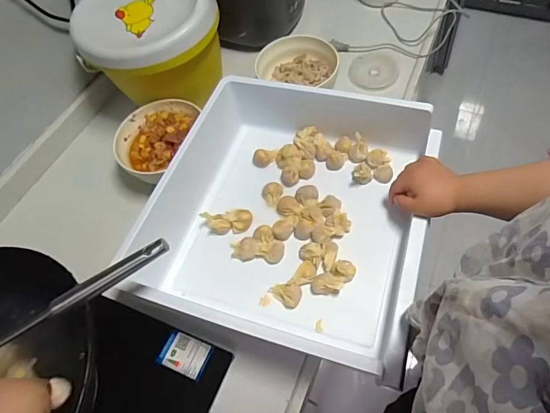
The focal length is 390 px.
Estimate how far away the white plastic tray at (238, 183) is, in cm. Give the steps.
Edge pixels: (119, 248), (414, 295)
True size ≈ 44.3 cm
Size in pixels = √((414 - 119)² + (295 - 248)²) = 299 px
Distance = focal length × true size / size in pixels = 390 × 44.3 / 299 = 57.8 cm
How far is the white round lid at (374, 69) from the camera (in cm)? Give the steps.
Edge pixels: (348, 71), (400, 71)
True size ≈ 10.8 cm
Size in pixels = 400 - 348 = 52 px
Distance = focal length × true size / size in pixels = 390 × 10.8 / 52 = 81.0 cm
